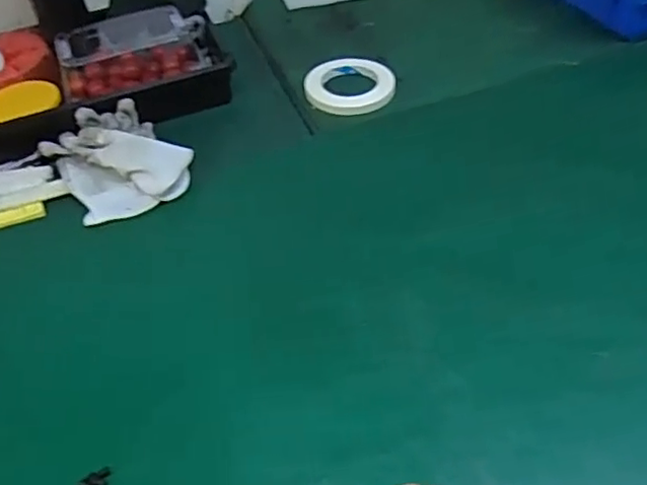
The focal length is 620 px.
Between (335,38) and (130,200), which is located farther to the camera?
(335,38)

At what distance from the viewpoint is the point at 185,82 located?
2.636ft

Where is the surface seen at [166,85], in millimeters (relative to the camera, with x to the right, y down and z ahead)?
(-201, -201, 796)

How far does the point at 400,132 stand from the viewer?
2.520 ft

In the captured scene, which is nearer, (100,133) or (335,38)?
(100,133)

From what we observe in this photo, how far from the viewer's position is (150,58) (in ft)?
2.78

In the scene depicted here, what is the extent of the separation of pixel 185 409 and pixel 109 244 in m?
0.24

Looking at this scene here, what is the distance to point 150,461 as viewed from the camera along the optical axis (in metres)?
0.49

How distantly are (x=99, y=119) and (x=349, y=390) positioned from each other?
466 mm

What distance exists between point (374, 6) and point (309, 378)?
2.258 feet

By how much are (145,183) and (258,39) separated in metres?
0.37

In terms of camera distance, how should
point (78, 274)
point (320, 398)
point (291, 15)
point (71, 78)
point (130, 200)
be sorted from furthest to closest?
point (291, 15) > point (71, 78) > point (130, 200) > point (78, 274) > point (320, 398)

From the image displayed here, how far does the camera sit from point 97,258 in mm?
656

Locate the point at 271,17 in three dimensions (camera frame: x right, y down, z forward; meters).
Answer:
(-0.084, -0.363, 1.002)

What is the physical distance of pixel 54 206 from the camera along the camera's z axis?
71.4 cm

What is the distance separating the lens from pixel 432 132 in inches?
30.08

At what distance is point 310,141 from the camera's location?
760 millimetres

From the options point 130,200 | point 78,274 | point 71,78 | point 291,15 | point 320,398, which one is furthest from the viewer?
point 291,15

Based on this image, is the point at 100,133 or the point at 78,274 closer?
the point at 78,274

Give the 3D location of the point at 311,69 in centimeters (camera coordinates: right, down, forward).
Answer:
(-1.6, -24.2, 86.7)

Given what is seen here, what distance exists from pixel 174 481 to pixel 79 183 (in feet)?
1.27

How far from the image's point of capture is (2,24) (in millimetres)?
935

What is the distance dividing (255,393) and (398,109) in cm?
44.1
